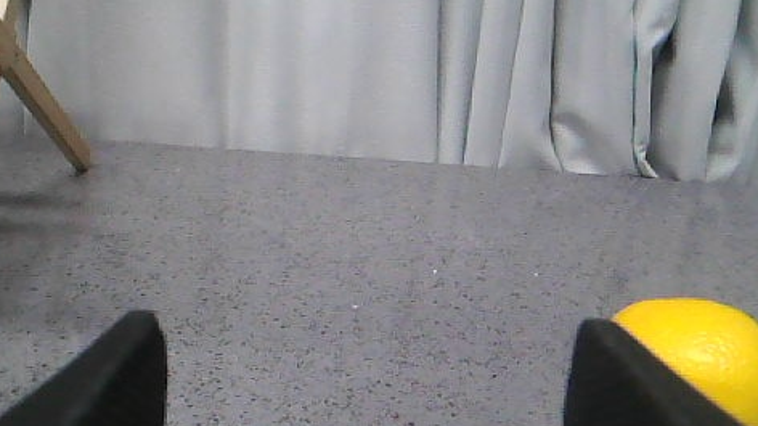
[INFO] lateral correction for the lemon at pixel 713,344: right
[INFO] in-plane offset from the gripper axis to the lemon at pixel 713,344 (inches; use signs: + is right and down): (6.1, 5.3)
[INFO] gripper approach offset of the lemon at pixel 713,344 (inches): 7.9
